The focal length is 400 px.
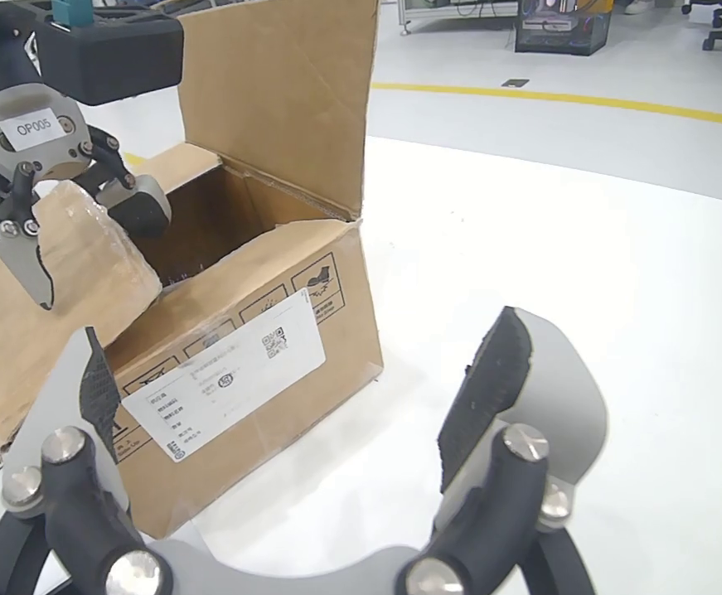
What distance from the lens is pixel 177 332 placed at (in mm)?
214

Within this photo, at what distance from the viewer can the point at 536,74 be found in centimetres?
257.4

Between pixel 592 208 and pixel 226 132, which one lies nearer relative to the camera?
pixel 226 132

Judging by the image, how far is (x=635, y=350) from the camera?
358 mm

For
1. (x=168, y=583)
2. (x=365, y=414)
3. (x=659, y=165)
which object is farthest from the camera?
(x=659, y=165)

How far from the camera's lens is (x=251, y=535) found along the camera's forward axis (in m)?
0.28

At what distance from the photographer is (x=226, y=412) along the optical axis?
26.1 cm

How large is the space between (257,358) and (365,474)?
12.9 cm

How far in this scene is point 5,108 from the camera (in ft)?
0.65

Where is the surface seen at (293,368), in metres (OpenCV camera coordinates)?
(-0.053, 0.055, 0.288)

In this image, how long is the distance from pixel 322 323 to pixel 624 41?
3.40m

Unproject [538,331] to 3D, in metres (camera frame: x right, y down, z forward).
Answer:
(0.037, 0.008, 0.091)

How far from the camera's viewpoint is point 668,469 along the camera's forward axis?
0.29 m

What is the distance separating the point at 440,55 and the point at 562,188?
311.3 cm

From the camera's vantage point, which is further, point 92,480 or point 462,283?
point 462,283

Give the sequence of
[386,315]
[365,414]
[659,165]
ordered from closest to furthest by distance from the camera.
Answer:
1. [365,414]
2. [386,315]
3. [659,165]

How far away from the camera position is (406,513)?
0.28 m

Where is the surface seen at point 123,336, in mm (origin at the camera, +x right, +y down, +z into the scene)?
(-142, 24, 215)

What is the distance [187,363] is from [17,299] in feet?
0.46

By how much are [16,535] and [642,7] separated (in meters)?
4.12

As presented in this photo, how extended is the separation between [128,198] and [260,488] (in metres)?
0.25

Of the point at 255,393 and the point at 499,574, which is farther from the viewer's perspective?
the point at 255,393

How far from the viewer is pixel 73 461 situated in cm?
6.7
